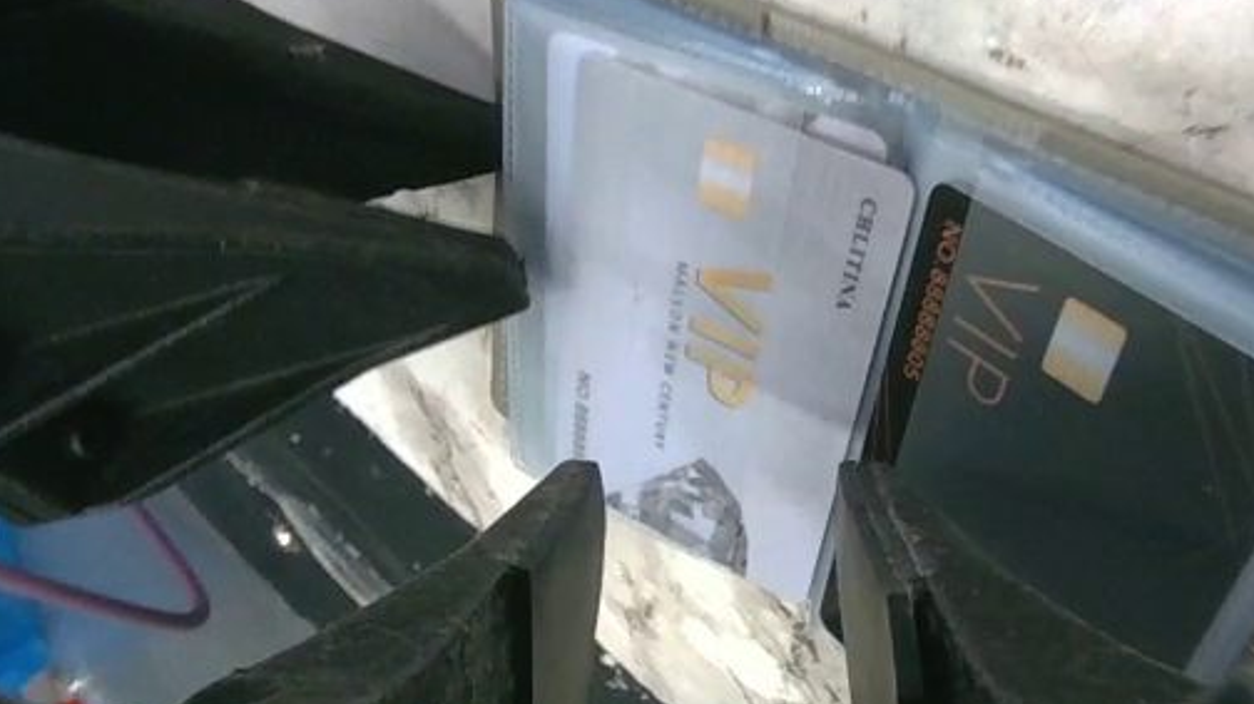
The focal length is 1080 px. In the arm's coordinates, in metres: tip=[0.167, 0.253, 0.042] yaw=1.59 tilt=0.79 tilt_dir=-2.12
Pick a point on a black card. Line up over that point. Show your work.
Black card: at (1103, 429)
Spot straight below the gripper: (817, 418)
Error right in the image ≈ 0.044 m
Error up in the image ≈ 0.016 m
Image right, in the arm's axes = (cos(yaw), sin(yaw)) = (cos(1.59), sin(1.59)) = (-0.019, 1.000)
Image up, in the arm's axes = (-sin(yaw), cos(yaw)) = (-1.000, -0.019)
Move = error right × image right + error up × image up = 0.044 × (-0.019, 1.000) + 0.016 × (-1.000, -0.019) = (-0.017, 0.044) m
Goal = tip + move = (0.167, 0.253) + (-0.017, 0.044) = (0.150, 0.297) m
Length of the move = √((-0.017)² + 0.044²) = 0.047 m
Lined up before the move (within 0.02 m)? 0.047 ≥ 0.02, so no
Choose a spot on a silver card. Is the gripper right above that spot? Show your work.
Silver card: at (705, 317)
Spot straight below the gripper: (817, 418)
Error right in the image ≈ -0.020 m
Error up in the image ≈ 0.011 m
Image right, in the arm's axes = (cos(yaw), sin(yaw)) = (cos(1.59), sin(1.59)) = (-0.019, 1.000)
Image up, in the arm's axes = (-sin(yaw), cos(yaw)) = (-1.000, -0.019)
Move = error right × image right + error up × image up = -0.020 × (-0.019, 1.000) + 0.011 × (-1.000, -0.019) = (-0.011, -0.020) m
Goal = tip + move = (0.167, 0.253) + (-0.011, -0.020) = (0.156, 0.233) m
Length of the move = √((-0.011)² + (-0.020)²) = 0.023 m
Lined up (within 0.02 m)? 0.023 ≥ 0.02, so no
